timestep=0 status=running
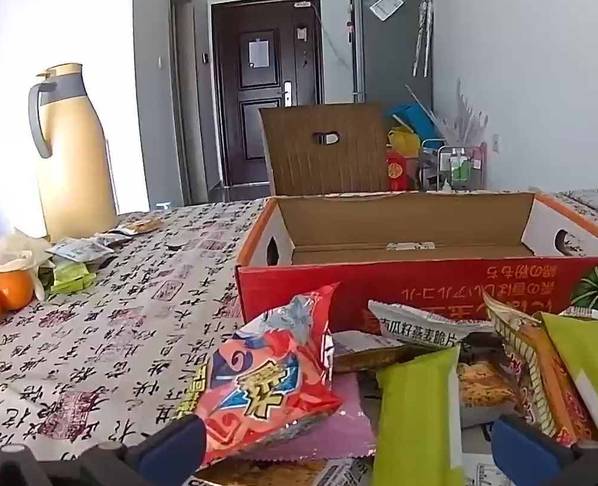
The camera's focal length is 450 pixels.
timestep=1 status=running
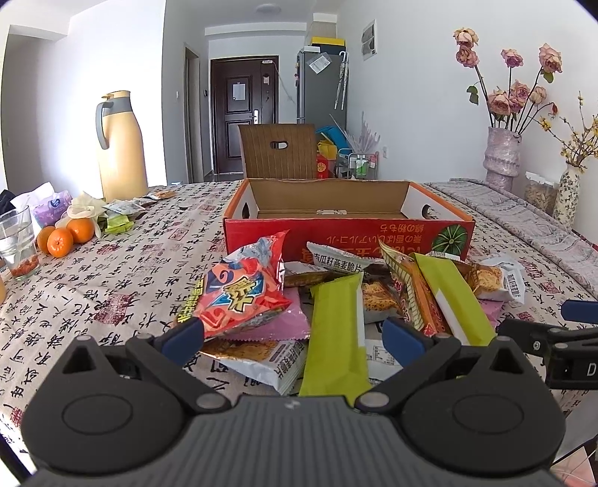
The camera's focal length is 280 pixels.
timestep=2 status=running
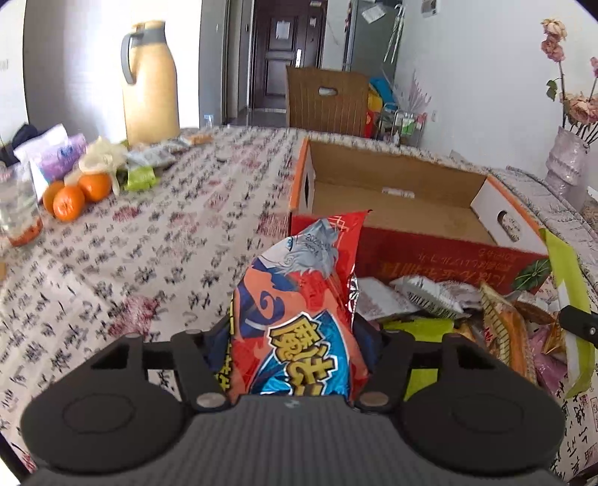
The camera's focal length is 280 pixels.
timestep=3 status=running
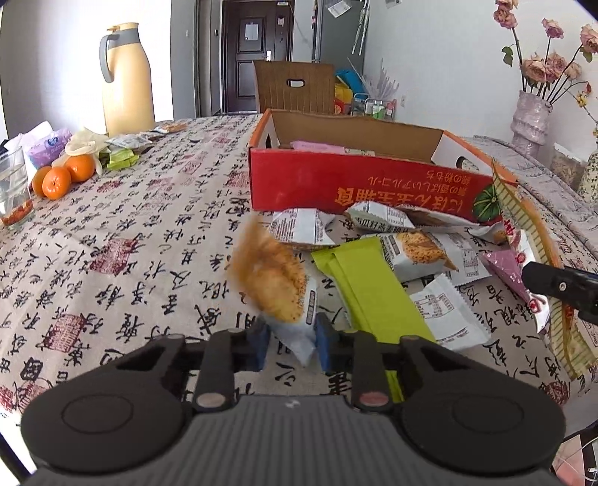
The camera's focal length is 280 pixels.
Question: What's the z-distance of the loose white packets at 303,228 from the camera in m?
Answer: Around 0.238m

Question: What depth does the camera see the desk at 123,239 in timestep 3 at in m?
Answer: Around 0.239m

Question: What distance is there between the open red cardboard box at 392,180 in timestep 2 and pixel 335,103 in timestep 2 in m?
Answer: Around 0.869m

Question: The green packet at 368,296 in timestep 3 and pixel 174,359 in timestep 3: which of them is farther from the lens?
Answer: The green packet at 368,296 in timestep 3

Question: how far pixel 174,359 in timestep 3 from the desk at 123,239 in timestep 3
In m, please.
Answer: Around 0.212m

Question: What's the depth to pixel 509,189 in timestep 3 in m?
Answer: Around 0.149m

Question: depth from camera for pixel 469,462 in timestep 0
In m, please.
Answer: Around 0.188m

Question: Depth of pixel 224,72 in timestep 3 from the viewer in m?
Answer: Around 3.851m

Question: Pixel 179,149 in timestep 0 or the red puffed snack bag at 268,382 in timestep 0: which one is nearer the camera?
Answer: The red puffed snack bag at 268,382 in timestep 0

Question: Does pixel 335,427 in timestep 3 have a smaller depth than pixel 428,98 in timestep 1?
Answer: Yes

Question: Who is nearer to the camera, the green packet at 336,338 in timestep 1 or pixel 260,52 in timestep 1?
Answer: The green packet at 336,338 in timestep 1

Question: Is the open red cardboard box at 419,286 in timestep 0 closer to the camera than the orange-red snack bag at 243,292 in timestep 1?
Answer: No

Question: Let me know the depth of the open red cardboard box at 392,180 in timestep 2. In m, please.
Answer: Around 0.420m

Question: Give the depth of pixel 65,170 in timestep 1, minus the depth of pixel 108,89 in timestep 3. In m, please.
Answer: 1.896m

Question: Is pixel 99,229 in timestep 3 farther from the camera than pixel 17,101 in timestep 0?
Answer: No

